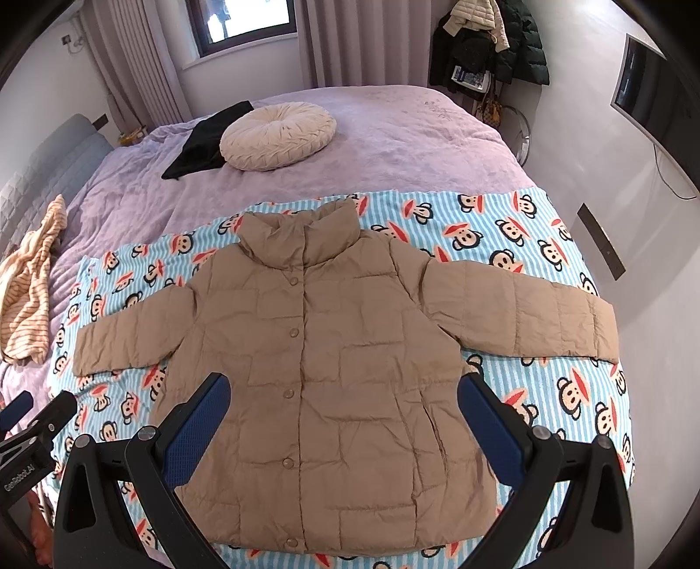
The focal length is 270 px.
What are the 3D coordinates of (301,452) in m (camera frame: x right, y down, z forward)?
(-0.057, 0.209, 0.318)

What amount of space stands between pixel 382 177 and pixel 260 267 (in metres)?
0.410

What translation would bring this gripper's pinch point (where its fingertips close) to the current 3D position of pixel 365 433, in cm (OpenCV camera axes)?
(2.8, 14.3, 19.5)

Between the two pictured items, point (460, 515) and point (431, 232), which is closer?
point (460, 515)

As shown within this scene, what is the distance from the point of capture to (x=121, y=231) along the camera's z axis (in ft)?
2.332

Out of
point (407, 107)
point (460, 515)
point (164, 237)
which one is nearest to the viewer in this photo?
point (460, 515)

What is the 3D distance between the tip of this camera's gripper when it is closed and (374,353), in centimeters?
24.9

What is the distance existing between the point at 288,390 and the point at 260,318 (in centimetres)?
12.9

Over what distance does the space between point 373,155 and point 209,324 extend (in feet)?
2.080

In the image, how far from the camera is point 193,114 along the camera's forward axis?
141.6 centimetres

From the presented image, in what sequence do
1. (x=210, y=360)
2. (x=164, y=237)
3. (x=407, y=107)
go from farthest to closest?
(x=407, y=107)
(x=164, y=237)
(x=210, y=360)

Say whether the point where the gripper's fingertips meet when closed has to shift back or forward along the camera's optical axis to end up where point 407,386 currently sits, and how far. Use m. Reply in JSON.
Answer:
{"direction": "forward", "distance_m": 0.218}

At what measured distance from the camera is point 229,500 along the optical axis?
0.910ft

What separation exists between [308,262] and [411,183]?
382 mm

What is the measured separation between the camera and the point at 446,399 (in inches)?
13.03

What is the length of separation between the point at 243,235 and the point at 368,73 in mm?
1565

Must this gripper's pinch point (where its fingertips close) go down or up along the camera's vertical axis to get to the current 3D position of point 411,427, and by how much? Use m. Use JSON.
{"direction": "down", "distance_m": 0.135}

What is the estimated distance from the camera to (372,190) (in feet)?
2.100

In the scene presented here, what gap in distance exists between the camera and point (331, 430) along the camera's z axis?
13.04 inches

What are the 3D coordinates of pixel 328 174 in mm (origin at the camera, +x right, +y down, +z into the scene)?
(-41, -338, 682)

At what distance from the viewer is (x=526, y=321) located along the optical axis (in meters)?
0.359

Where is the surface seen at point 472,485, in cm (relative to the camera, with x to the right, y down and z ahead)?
(17.3, 25.0, 26.4)

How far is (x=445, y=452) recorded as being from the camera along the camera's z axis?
297mm

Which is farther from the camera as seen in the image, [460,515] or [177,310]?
[177,310]

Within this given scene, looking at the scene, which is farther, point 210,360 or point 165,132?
point 165,132

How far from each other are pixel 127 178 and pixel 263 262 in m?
1.073

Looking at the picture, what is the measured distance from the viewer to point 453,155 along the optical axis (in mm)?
688
